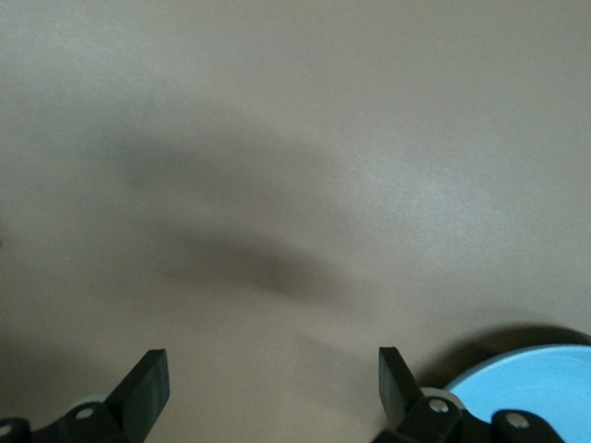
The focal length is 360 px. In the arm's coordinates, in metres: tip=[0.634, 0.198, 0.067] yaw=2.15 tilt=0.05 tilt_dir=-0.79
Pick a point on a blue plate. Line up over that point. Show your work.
Blue plate: at (542, 380)
Where the gripper would land: (285, 300)
Gap right in the image ≈ 0.167 m
Gap up in the image ≈ -0.053 m
Image right, in the arm's axes = (cos(yaw), sin(yaw)) = (cos(2.15), sin(2.15)) = (-0.547, 0.837)
Image up, in the arm's axes = (-sin(yaw), cos(yaw)) = (-0.837, -0.547)
Move = gap right × image right + gap up × image up = 0.167 × (-0.547, 0.837) + (-0.053) × (-0.837, -0.547) = (-0.047, 0.169) m
New position = tip + move = (0.634, 0.198) + (-0.047, 0.169) = (0.587, 0.367) m
Length of the move = √((-0.047)² + 0.169²) = 0.175 m
Lined up before the move (within 0.02 m)? 0.175 ≥ 0.02, so no
